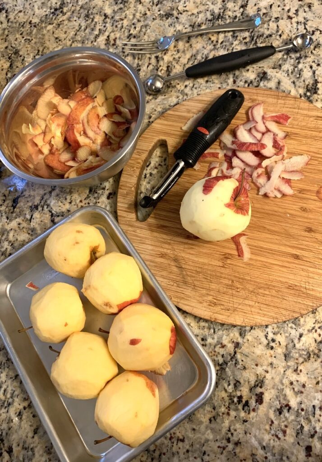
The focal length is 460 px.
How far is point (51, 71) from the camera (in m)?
0.562
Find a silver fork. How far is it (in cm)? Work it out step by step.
Pixel: (170, 39)
Edges: (125, 50), (260, 19)
Size in pixels = sqrt((260 - 125)^2 + (50 - 19)^2) = 139 px
True size: about 19.0 cm
Depth = focal length * true size / size in pixels = 460 * 19.0 / 139 = 62.9 cm
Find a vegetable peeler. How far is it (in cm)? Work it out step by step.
Pixel: (197, 142)
Edges: (145, 208), (239, 91)
Size in pixels = sqrt((239 - 145)^2 + (208 - 91)^2) = 150 px
True size: about 17.7 cm
Depth = focal length * true size / size in pixels = 460 * 17.7 / 150 = 54.3 cm
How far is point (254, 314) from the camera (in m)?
0.501
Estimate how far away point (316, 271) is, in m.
0.506
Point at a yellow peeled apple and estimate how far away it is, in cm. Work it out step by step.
Pixel: (129, 408)
Edges: (124, 444), (133, 371)
Size in pixels = sqrt((133 - 124)^2 + (444 - 371)^2) = 74 px
True size: about 6.9 cm
Depth = focal length * true size / size in pixels = 460 * 6.9 / 74 = 42.9 cm
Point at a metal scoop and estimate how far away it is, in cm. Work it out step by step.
Pixel: (227, 62)
Edges: (145, 86), (311, 38)
Size in pixels = sqrt((311 - 145)^2 + (86 - 38)^2) = 173 px
True size: about 22.2 cm
Depth = focal length * true size / size in pixels = 460 * 22.2 / 173 = 59.0 cm
